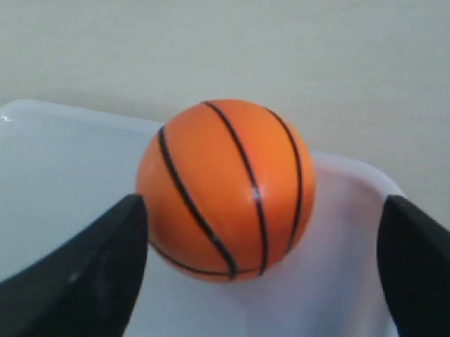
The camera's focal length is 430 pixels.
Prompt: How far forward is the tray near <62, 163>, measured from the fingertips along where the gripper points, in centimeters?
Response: approximately 10.8cm

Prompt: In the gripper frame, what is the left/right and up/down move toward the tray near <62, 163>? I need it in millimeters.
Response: 107mm left / 35mm down

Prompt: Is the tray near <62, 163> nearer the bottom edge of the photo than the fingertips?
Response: no

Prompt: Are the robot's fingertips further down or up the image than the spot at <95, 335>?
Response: up

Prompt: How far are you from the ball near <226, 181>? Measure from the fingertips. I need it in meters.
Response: approximately 0.023m

